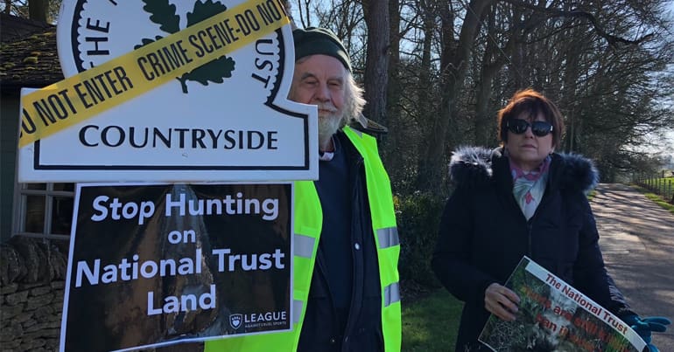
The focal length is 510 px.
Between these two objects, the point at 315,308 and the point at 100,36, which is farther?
the point at 315,308

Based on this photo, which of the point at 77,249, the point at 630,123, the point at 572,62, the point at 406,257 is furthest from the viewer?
the point at 630,123

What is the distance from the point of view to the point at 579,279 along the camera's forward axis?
7.70 ft

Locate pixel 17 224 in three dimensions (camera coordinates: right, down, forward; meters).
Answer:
(-3.70, 0.57, 5.94)

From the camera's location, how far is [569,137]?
27.6 metres

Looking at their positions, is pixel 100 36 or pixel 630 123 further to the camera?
pixel 630 123

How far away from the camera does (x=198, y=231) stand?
1472 millimetres

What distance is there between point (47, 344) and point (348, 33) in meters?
8.55

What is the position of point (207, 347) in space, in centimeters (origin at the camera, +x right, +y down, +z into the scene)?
(-42, 56, 169)

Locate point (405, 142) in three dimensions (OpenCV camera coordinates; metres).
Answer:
(1.50, -0.73, 11.21)

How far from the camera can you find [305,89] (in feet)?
6.42

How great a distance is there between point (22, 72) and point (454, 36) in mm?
9711

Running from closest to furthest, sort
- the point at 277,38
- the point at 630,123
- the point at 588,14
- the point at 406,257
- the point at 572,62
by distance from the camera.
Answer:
the point at 277,38 < the point at 406,257 < the point at 588,14 < the point at 572,62 < the point at 630,123

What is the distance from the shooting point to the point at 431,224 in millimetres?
8305

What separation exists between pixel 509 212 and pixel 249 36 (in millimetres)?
1390

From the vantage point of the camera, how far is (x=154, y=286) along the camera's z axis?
140cm

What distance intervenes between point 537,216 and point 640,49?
17.7m

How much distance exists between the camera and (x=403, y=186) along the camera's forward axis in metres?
9.74

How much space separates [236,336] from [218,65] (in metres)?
0.80

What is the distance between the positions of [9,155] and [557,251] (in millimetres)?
6760

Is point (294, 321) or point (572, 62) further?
point (572, 62)

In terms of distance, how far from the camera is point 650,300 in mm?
7215

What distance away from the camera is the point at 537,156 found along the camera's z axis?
232 centimetres
